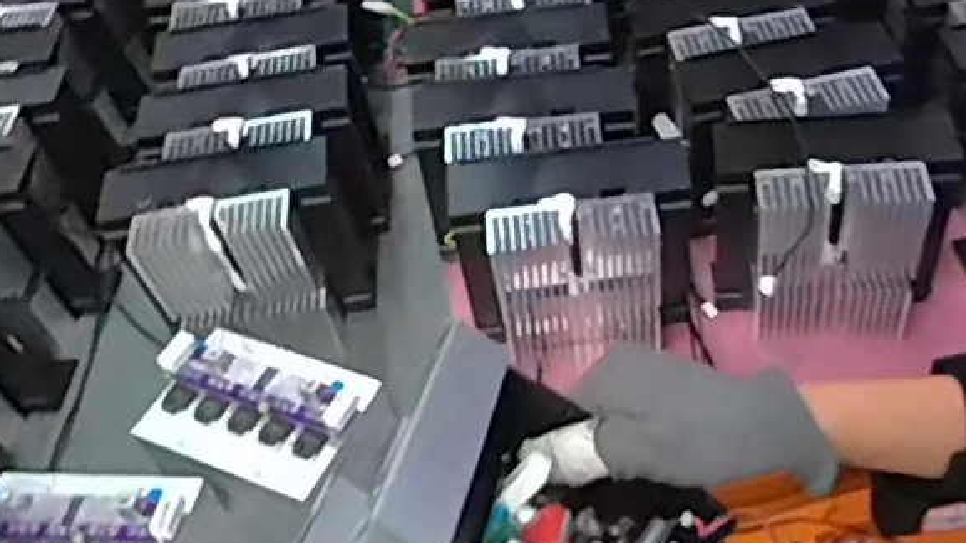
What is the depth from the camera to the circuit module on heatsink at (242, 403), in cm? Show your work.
Opposite edges: (156, 363), (346, 436)
Physical size across the view ≈ 11.6 cm
Apparent size = √((346 - 156)² + (436 - 363)²) = 204 px
Focal length ≈ 1010 px
Depth = focal length · physical size / apparent size = 1010 · 11.6 / 204 = 57.4 cm
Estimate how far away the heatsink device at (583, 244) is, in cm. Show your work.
Opposite edges: (452, 232), (691, 232)
Physical size across the view ≈ 14.1 cm
Apparent size = 691 - 452 = 239 px
Depth = focal length · physical size / apparent size = 1010 · 14.1 / 239 = 59.6 cm
